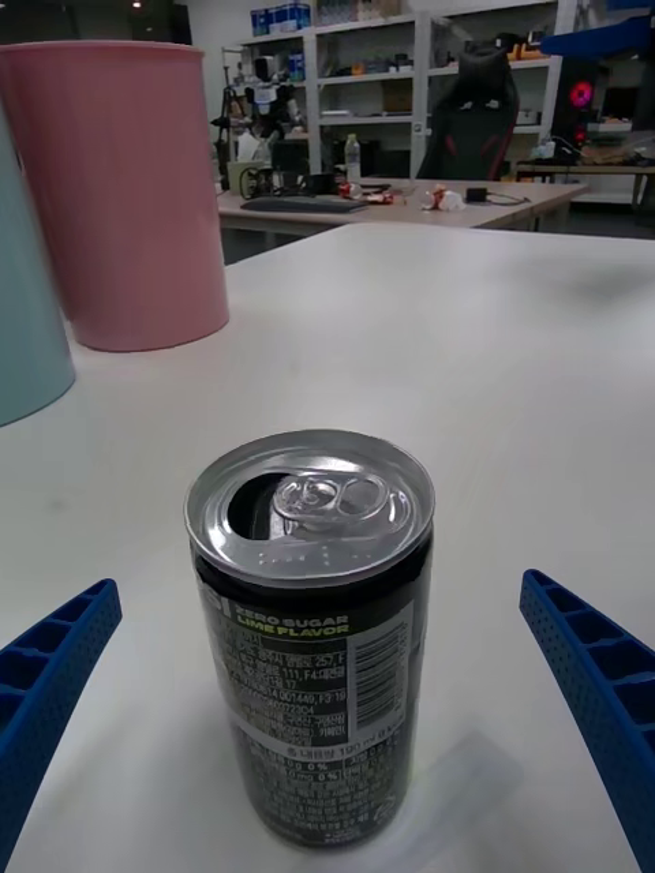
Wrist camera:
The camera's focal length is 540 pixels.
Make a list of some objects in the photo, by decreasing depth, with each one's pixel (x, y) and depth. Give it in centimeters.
white metal shelf: [299, 34]; 643.7 cm
white metal shelf: [405, 119]; 627.5 cm
white metal shelf: [386, 77]; 616.5 cm
white metal shelf: [401, 19]; 584.8 cm
white metal shelf: [456, 11]; 568.1 cm
white metal shelf: [527, 130]; 563.0 cm
white metal shelf: [543, 63]; 523.3 cm
black computer tower: [583, 82]; 305.2 cm
black gaming chair: [472, 127]; 277.2 cm
clear plastic bottle: [352, 148]; 231.6 cm
black keyboard: [324, 205]; 174.0 cm
pink plastic bin: [112, 138]; 38.5 cm
black soda can: [311, 550]; 10.1 cm

